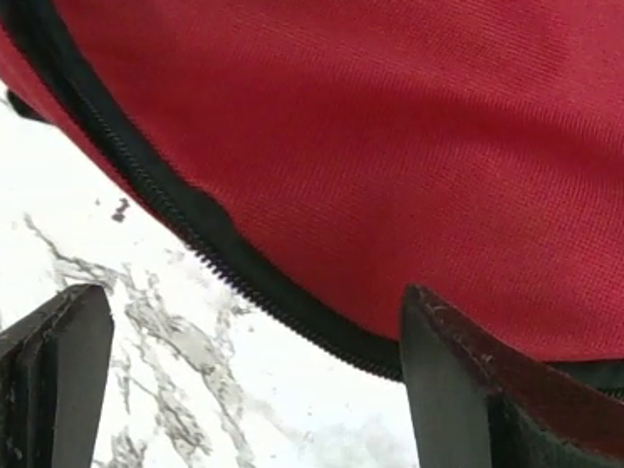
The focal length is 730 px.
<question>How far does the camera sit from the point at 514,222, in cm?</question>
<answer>21.5 cm</answer>
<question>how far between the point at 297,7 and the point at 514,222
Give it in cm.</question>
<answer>8.8 cm</answer>
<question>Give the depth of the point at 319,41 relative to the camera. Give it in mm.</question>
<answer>197 mm</answer>
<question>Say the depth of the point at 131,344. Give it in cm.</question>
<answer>27.1 cm</answer>
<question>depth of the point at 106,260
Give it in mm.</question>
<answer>260 mm</answer>
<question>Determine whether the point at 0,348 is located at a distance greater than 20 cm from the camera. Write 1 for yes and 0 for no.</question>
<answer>0</answer>
